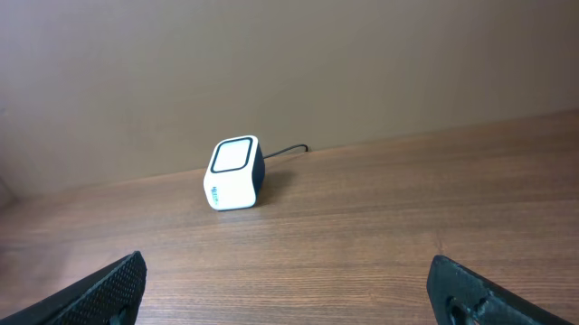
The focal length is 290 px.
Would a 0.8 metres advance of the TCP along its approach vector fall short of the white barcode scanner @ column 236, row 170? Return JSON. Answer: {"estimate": false}
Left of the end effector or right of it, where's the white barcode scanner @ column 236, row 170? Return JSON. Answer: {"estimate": "left"}
